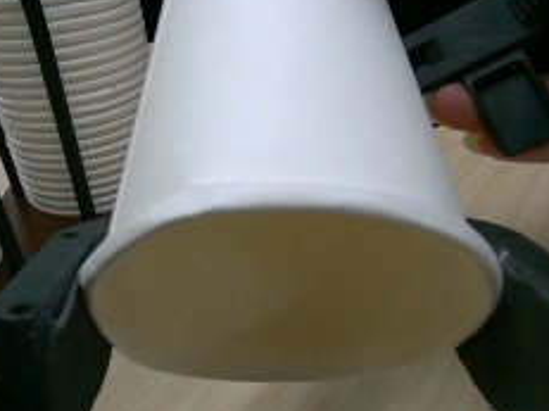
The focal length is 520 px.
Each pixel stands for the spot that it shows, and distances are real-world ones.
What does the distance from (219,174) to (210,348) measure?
0.035 m

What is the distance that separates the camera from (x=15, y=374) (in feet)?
0.213

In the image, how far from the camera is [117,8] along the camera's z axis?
20.7 centimetres

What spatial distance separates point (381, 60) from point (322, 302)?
1.48 inches

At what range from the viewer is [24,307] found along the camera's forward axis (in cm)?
6.6

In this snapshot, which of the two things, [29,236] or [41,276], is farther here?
[29,236]

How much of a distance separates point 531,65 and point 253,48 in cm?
11.2

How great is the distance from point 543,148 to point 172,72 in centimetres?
12.7

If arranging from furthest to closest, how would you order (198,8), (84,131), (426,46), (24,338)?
1. (84,131)
2. (426,46)
3. (198,8)
4. (24,338)

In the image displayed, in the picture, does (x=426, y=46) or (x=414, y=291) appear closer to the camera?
(x=414, y=291)

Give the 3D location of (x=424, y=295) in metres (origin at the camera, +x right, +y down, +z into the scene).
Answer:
(0.021, 0.013, 0.073)

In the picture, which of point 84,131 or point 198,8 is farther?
point 84,131

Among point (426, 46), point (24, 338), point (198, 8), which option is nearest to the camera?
point (24, 338)

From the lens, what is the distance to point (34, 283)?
0.233 feet

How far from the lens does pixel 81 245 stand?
3.24 inches

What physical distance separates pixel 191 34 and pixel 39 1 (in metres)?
0.124

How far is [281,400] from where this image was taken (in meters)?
0.167

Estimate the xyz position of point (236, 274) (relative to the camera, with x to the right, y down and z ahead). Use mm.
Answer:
(-5, 9, 67)

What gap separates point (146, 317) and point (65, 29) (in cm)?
15.9

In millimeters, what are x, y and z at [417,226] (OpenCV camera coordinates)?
(17, 3, 62)

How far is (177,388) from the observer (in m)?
0.171

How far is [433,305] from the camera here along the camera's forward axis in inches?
2.95

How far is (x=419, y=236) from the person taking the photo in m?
0.063
